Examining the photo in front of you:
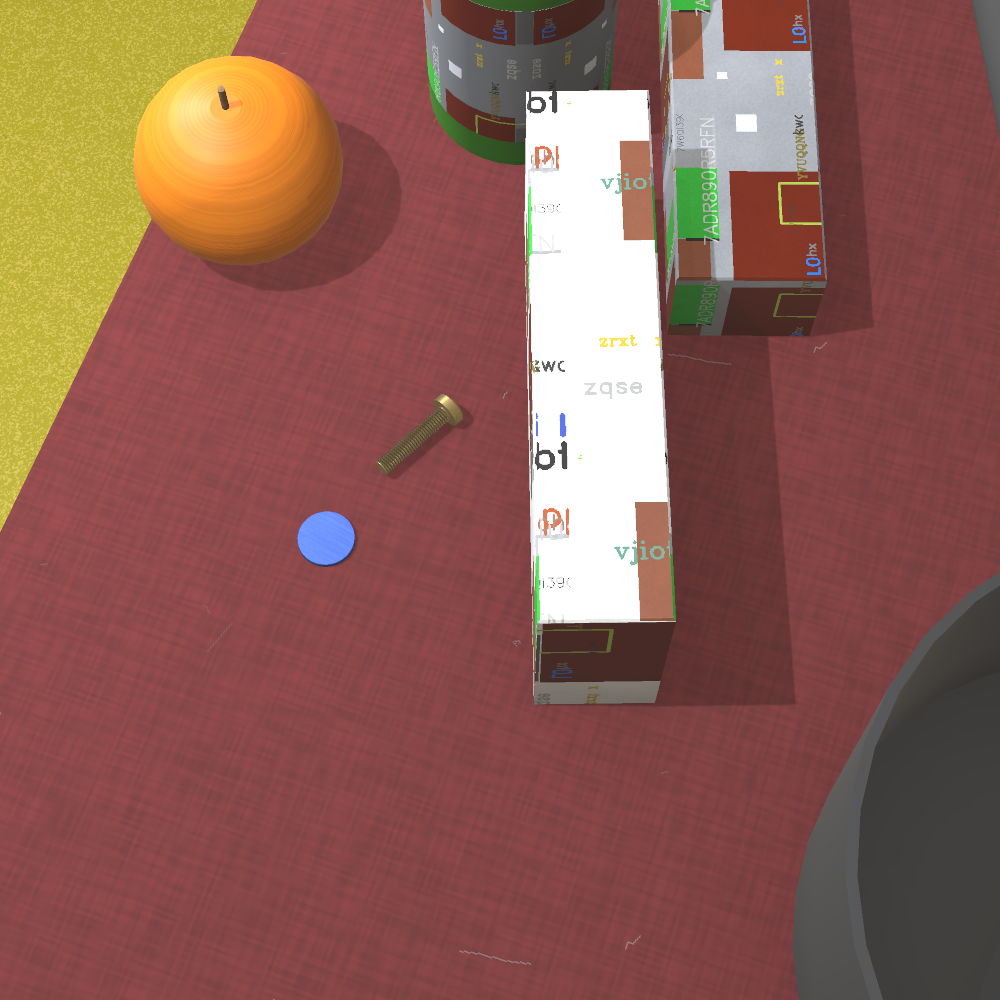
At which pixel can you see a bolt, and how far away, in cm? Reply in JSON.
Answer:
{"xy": [422, 432], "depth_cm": 62.7}

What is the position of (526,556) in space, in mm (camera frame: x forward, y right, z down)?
(618, 9, 19)

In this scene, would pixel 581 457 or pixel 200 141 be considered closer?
pixel 581 457

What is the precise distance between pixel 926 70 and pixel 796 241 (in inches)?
4.82

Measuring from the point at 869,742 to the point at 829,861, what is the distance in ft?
0.138

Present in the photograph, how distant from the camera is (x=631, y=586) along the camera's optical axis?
0.524m

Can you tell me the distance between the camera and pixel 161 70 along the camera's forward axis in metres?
1.724

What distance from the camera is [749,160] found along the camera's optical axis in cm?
62.9

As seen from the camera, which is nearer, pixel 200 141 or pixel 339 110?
pixel 200 141

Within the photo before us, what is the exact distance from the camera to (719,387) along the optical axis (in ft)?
2.105

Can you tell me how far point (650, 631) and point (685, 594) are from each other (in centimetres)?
8.6

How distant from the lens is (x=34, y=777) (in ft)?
1.935

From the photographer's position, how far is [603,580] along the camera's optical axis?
52.5 centimetres

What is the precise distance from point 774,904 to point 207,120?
0.313 meters

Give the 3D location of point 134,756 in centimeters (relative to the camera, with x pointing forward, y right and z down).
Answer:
(59.2, -11.8, 8.3)

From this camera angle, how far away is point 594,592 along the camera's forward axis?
523mm

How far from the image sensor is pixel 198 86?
0.613 m

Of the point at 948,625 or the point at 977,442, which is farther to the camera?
the point at 977,442
